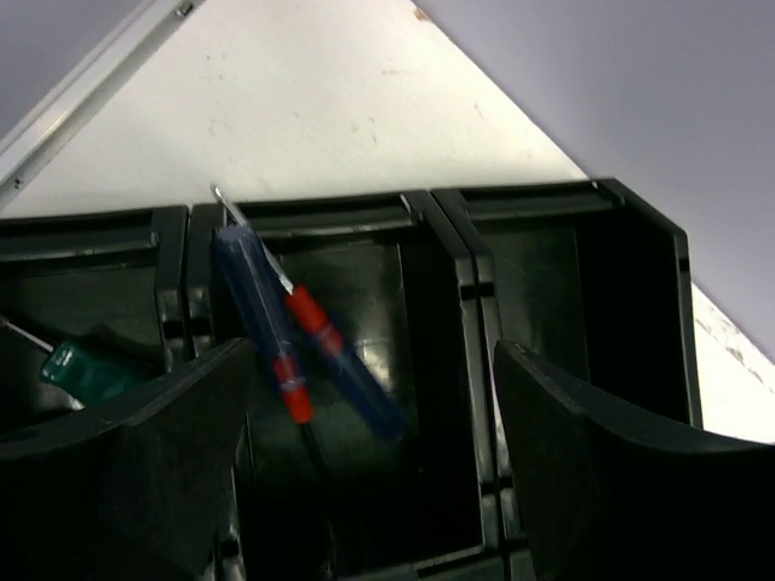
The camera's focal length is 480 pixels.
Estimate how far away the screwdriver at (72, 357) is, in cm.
21.6
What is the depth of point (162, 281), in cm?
18.0
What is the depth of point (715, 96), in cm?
21.4
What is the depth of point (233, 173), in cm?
25.9
